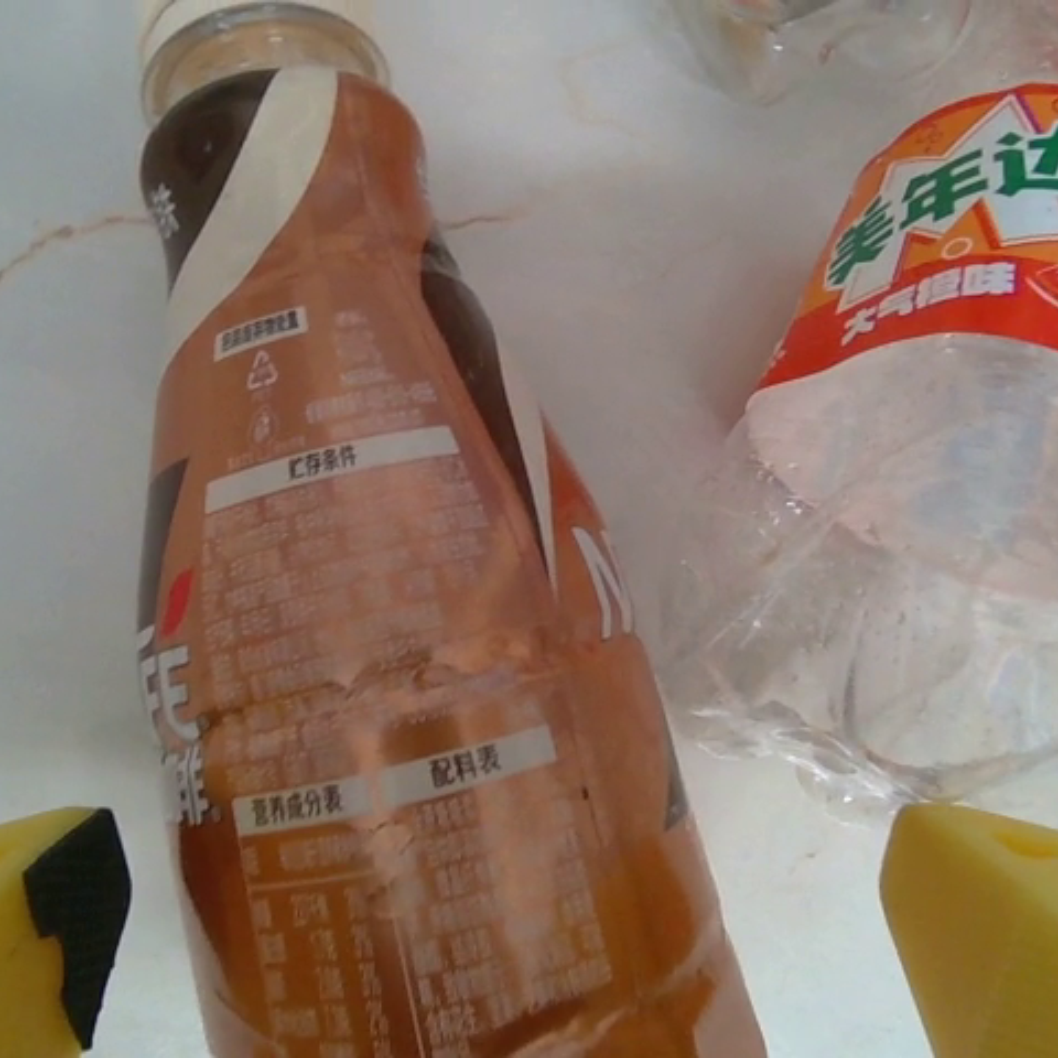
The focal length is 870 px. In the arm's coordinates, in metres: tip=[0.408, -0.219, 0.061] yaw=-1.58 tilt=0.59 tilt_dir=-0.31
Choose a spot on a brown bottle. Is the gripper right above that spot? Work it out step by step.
Brown bottle: at (402, 664)
Spot straight below the gripper: (502, 850)
Error right in the picture: about -0.012 m
Error up in the picture: about 0.021 m
Picture right, in the arm's axes = (cos(yaw), sin(yaw)) = (cos(-1.58), sin(-1.58)) = (-0.009, -1.000)
Picture up, in the arm's axes = (-sin(yaw), cos(yaw)) = (1.000, -0.009)
Move = error right * picture right + error up * picture up = -0.012 * (-0.009, -1.000) + 0.021 * (1.000, -0.009) = (0.021, 0.012) m
New position = tip + move = (0.408, -0.219) + (0.021, 0.012) = (0.429, -0.207) m
Length of the move = sqrt(0.021^2 + 0.012^2) = 0.024 m
Lined up (within 0.02 m)? 0.024 >= 0.02, so no
